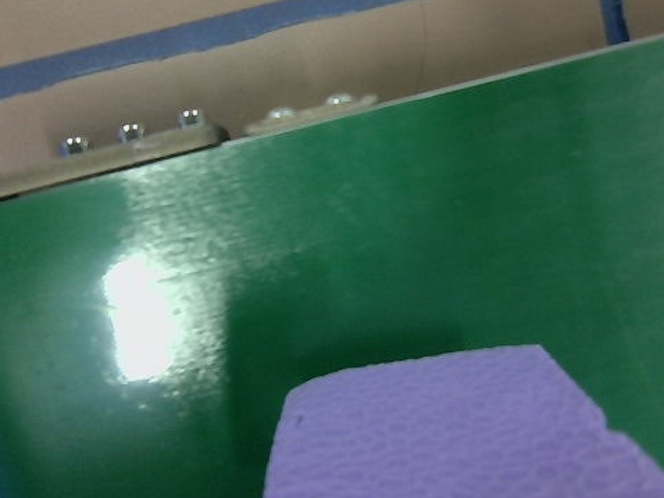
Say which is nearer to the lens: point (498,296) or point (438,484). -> point (438,484)
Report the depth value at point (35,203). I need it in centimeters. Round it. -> 15
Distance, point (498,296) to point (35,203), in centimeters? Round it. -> 11
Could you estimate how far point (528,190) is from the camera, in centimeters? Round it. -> 15
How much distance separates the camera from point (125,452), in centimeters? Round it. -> 16
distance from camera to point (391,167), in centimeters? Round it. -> 15
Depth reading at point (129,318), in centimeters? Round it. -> 16
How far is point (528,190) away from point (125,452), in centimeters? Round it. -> 12
